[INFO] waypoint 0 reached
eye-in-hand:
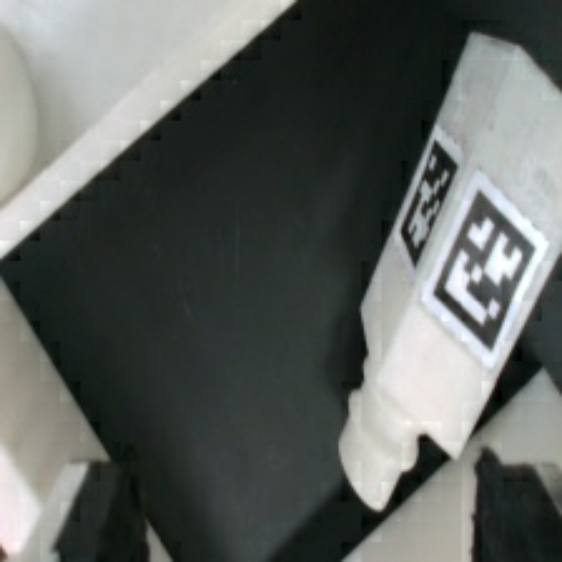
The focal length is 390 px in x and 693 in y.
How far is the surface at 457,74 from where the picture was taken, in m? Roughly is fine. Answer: 0.12m
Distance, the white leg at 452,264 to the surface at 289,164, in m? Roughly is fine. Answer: 0.06m
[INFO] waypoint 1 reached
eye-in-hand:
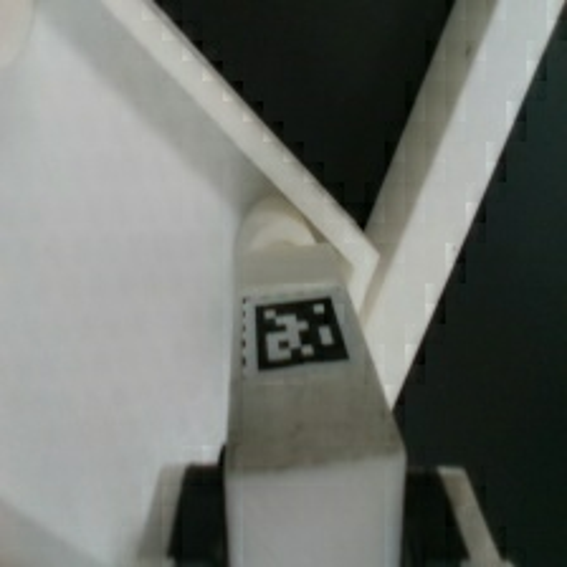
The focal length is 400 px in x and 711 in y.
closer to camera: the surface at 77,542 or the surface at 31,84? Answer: The surface at 31,84
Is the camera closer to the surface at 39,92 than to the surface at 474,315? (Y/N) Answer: Y
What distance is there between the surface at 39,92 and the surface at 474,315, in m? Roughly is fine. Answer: 0.19m
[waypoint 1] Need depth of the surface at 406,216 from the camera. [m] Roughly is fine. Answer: 0.14m
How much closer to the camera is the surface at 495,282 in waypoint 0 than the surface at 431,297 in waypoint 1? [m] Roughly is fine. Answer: 0.04m
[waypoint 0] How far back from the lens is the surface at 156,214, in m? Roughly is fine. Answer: 0.14m
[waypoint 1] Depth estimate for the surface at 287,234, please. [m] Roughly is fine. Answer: 0.14m
